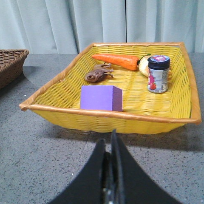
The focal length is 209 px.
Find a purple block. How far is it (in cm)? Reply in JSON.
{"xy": [100, 97], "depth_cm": 34.8}
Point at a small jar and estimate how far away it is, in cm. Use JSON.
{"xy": [158, 73], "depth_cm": 46.2}
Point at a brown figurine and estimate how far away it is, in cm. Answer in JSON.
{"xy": [97, 74], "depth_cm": 55.0}
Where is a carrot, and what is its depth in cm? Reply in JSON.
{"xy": [116, 62], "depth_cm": 60.8}
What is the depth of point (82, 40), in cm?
80.8
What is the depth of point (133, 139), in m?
0.37
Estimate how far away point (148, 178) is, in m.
0.07
